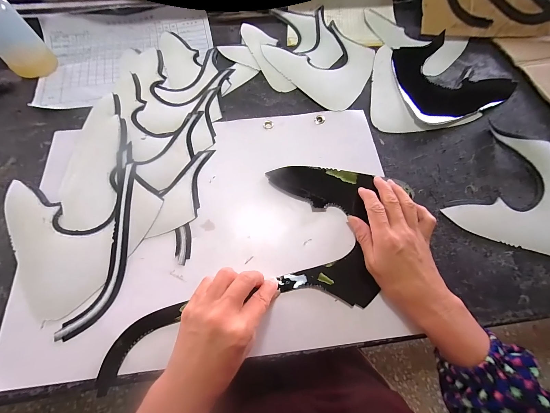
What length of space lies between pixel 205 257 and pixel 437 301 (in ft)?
0.832

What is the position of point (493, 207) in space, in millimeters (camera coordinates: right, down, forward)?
(293, 1, 326)

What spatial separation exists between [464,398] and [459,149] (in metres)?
0.313

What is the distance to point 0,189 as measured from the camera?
0.320 metres

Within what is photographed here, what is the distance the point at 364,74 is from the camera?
41.8 cm

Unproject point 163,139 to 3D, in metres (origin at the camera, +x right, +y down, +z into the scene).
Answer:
(-0.163, -0.098, 0.354)

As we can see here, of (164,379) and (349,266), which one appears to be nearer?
(164,379)

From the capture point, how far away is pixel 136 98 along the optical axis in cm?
37.9

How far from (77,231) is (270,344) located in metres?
0.266

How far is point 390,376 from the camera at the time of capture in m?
0.908

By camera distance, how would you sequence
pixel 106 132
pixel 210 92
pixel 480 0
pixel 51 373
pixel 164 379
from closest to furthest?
pixel 164 379, pixel 51 373, pixel 106 132, pixel 210 92, pixel 480 0

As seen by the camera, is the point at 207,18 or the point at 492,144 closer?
the point at 492,144

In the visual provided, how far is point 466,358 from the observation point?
0.230 metres

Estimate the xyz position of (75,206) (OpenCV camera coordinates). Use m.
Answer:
(-0.255, 0.000, 0.310)

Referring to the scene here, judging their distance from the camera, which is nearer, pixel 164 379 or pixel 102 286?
pixel 164 379

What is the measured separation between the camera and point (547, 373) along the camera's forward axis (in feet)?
3.075

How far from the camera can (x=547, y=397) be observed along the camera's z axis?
21.9cm

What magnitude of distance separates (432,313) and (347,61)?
413 millimetres

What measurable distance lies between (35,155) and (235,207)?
0.967 feet

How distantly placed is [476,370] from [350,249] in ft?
0.513

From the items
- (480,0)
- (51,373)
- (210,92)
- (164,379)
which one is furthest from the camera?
(480,0)

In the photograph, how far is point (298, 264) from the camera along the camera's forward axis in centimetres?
29.3

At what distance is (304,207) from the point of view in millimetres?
319
